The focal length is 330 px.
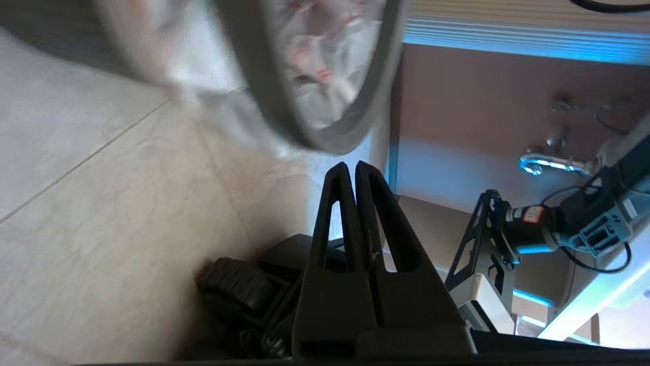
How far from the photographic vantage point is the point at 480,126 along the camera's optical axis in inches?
45.42

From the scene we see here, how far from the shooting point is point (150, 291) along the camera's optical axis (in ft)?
1.569

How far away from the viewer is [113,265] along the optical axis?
0.414 metres

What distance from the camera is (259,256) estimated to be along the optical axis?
719 millimetres

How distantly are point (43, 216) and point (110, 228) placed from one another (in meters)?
0.074

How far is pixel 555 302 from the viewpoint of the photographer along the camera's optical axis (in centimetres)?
119.8

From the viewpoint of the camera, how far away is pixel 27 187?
0.312 m

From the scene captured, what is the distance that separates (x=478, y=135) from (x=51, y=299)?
48.10 inches

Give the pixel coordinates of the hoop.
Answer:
[325,137]

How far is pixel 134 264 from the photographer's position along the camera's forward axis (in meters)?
0.443

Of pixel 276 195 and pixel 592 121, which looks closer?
pixel 276 195

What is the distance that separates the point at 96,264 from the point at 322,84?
0.351 metres

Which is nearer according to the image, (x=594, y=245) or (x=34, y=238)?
(x=34, y=238)

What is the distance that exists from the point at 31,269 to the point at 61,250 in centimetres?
2.9

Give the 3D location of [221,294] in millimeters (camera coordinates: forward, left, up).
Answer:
(520, 163, -170)

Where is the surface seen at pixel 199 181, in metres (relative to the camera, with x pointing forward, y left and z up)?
(0.507, 0.193, 0.007)

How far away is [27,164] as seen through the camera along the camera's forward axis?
12.09 inches

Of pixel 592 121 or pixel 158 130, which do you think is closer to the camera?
pixel 158 130
